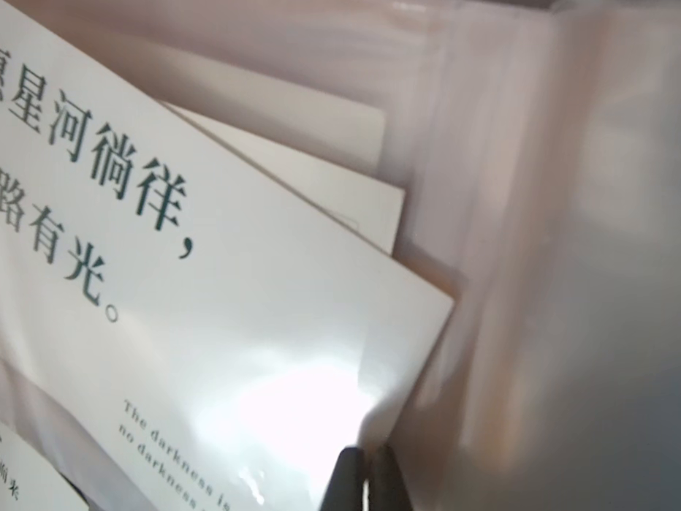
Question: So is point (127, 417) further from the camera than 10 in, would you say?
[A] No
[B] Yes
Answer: [A]

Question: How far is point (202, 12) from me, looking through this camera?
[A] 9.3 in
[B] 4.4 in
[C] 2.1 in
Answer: [B]

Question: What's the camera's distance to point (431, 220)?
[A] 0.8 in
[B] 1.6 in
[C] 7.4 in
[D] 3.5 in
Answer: [D]

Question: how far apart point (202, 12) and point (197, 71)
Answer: 0.5 in

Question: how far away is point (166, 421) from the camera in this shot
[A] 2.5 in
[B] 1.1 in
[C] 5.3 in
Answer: [C]

